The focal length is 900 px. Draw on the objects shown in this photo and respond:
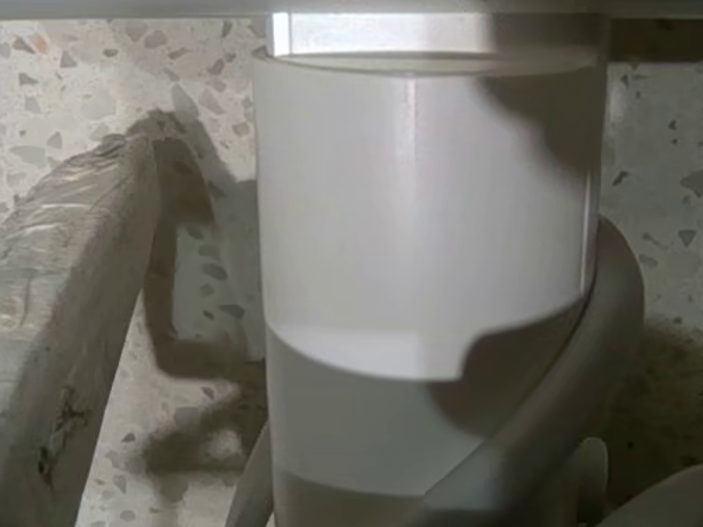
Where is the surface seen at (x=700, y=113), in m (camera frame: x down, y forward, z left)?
(-0.021, 0.124, -0.050)

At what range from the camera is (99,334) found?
10.6cm

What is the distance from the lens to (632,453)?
5.71 inches

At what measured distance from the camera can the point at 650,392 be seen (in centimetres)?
14.1

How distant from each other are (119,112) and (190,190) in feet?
0.051

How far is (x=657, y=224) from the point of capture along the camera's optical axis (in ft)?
0.430

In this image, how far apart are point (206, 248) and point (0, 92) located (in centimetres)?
3.8

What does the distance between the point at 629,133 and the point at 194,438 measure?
0.286 feet

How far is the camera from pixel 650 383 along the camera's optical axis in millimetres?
140

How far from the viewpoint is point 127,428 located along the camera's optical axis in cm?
15.8

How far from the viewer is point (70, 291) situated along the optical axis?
100mm

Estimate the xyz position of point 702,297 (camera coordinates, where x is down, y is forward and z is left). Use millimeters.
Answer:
(5, 134, -53)

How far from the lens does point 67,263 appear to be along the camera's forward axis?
0.337 ft

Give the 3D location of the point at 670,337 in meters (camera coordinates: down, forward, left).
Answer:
(0.011, 0.137, -0.049)

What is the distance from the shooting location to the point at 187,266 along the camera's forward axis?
0.146 metres
